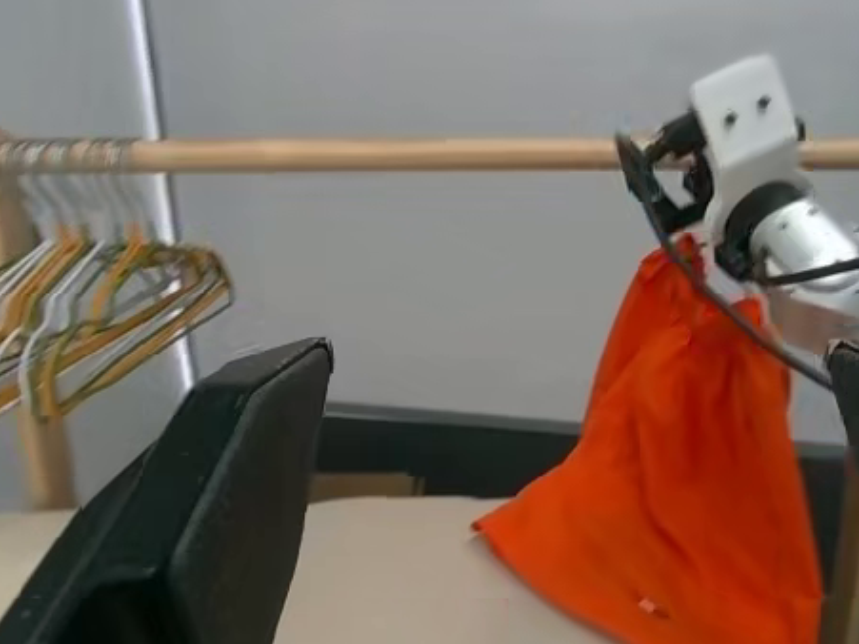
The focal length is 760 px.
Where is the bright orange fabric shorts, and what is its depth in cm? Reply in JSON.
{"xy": [677, 488], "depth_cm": 58.4}
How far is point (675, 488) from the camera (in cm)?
58.4
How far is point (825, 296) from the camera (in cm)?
37.5
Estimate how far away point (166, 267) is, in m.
0.82
